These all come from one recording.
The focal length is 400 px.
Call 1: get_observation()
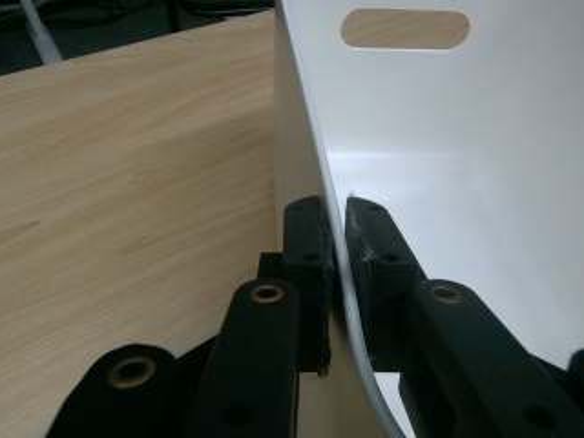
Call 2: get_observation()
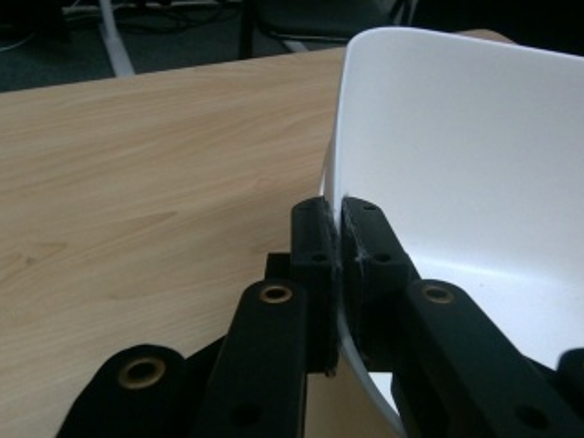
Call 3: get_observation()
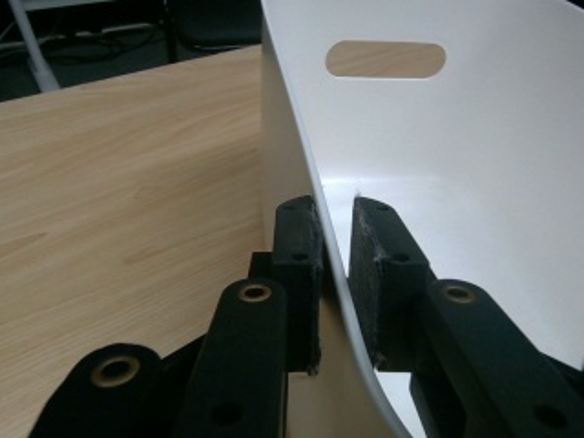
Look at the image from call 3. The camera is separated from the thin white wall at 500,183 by 0.279 m.
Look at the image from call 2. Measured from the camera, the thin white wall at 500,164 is 0.228 m away.
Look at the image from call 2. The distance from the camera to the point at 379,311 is 0.077 m.
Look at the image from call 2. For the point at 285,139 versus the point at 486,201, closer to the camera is the point at 486,201.
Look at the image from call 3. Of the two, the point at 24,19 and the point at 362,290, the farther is the point at 24,19.
